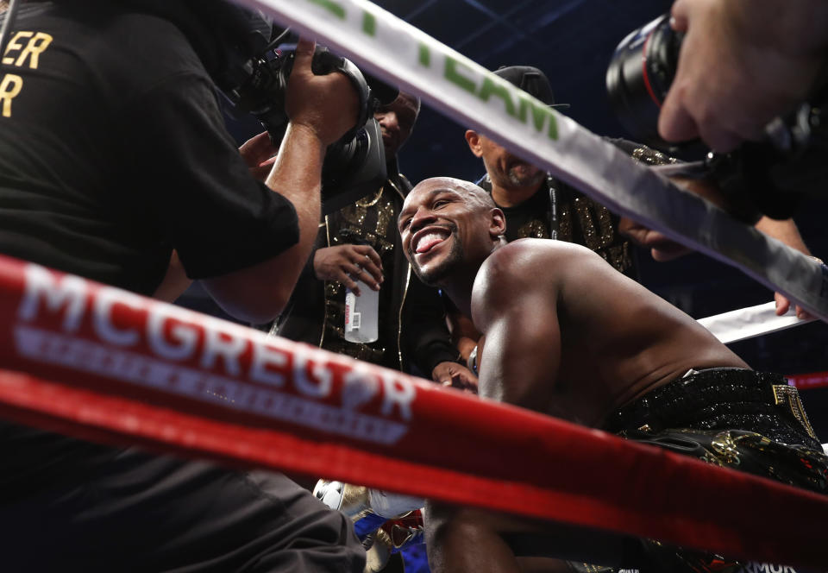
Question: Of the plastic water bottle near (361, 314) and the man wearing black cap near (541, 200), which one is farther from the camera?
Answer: man wearing black cap

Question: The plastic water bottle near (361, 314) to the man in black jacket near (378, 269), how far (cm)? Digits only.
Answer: 16.1

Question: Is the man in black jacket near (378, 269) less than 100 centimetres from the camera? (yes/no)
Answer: No.

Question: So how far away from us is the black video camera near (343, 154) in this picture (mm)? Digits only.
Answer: 1994

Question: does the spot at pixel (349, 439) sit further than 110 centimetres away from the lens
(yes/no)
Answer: Yes.

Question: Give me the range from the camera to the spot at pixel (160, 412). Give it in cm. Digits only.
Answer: 144.1

